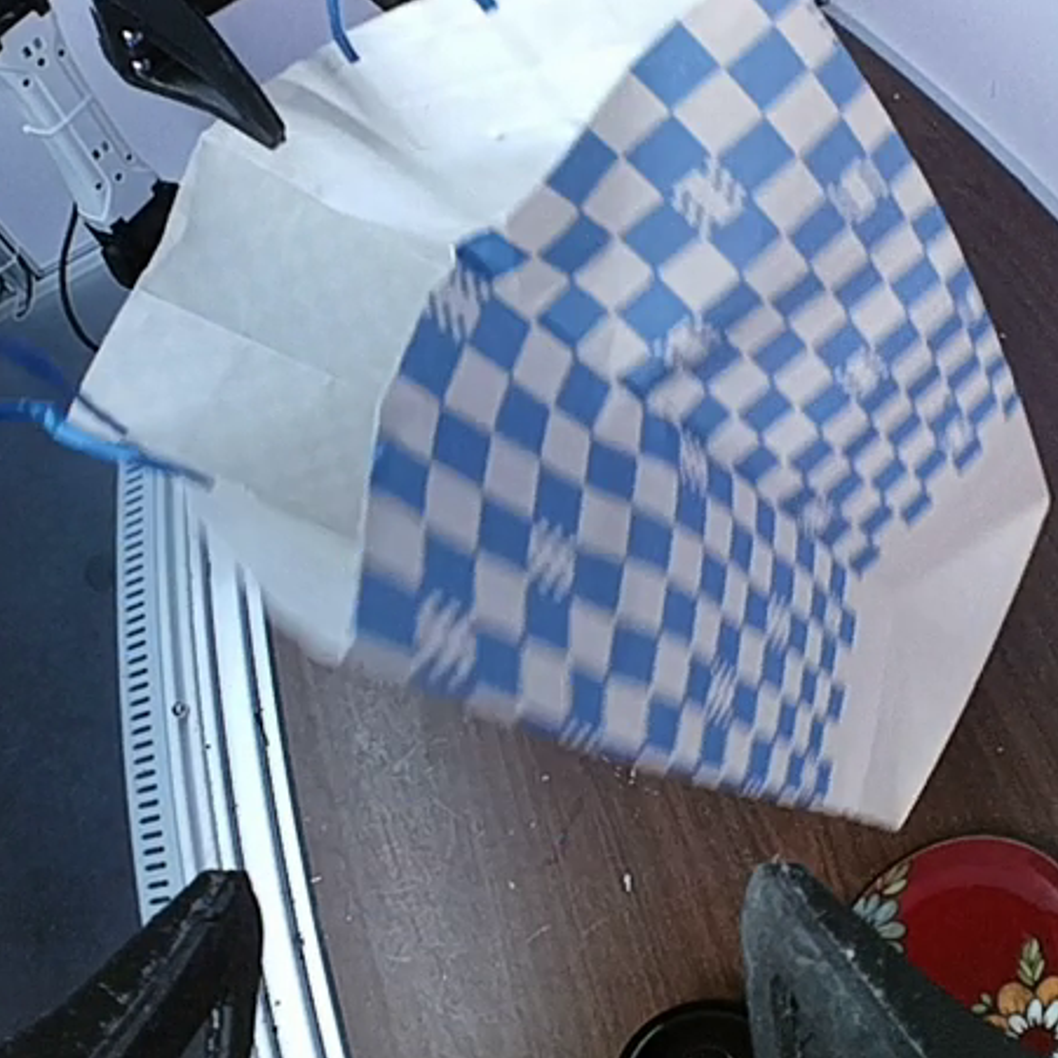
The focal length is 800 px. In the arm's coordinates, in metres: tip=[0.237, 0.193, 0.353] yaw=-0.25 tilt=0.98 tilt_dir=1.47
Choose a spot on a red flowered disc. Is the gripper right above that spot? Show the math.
Red flowered disc: pixel (984, 913)
Where the gripper would land: (641, 919)
Gap right in the image ≈ 0.185 m
Gap up in the image ≈ -0.026 m
Image right, in the arm's axes = (cos(yaw), sin(yaw)) = (cos(-0.25), sin(-0.25)) = (0.969, -0.247)
Image up, in the arm's axes = (-sin(yaw), cos(yaw)) = (0.247, 0.969)
Move = gap right × image right + gap up × image up = 0.185 × (0.969, -0.247) + (-0.026) × (0.247, 0.969) = (0.173, -0.071) m
New position = tip + move = (0.237, 0.193) + (0.173, -0.071) = (0.410, 0.122) m
Distance to move = √(0.173² + (-0.071)²) = 0.187 m
Lined up (within 0.02 m)? 0.187 ≥ 0.02, so no
